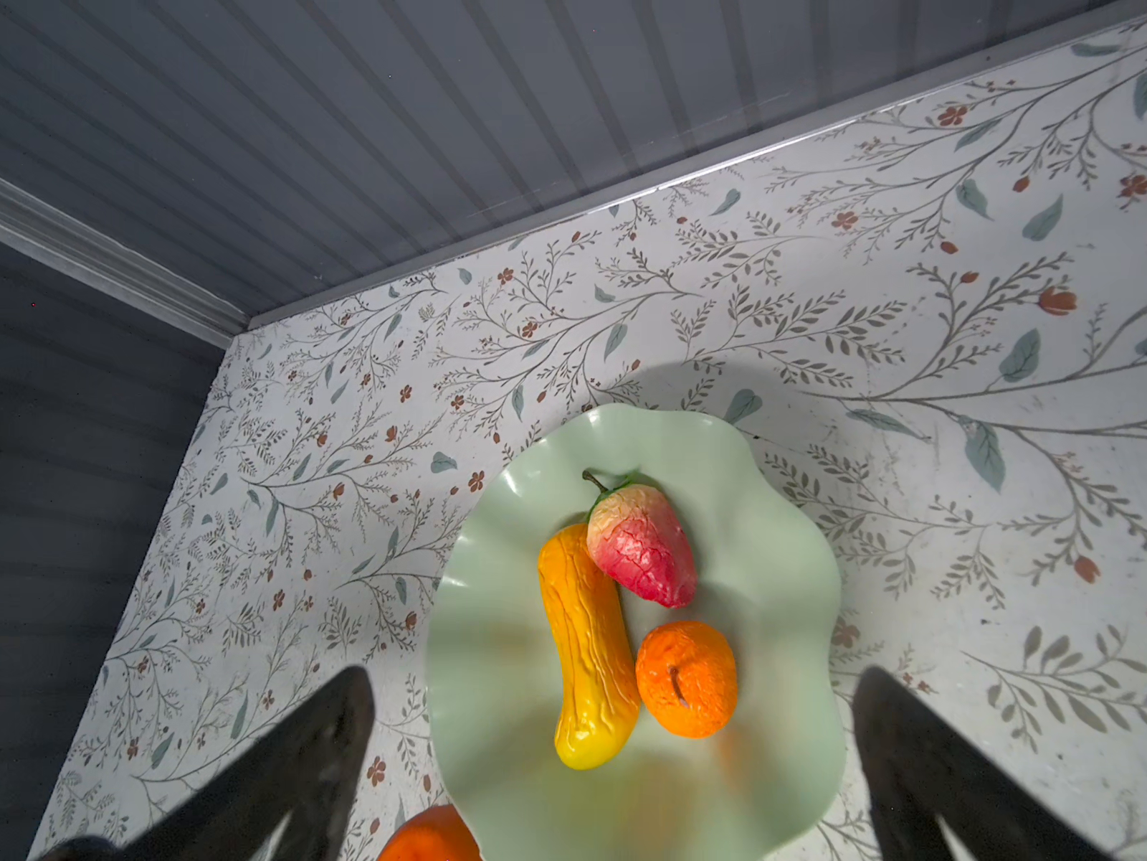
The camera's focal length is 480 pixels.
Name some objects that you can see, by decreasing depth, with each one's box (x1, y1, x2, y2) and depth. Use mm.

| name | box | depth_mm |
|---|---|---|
| light green plate | [427, 405, 846, 861] | 247 |
| yellow squash | [538, 524, 641, 770] | 246 |
| orange fruit | [636, 621, 738, 738] | 234 |

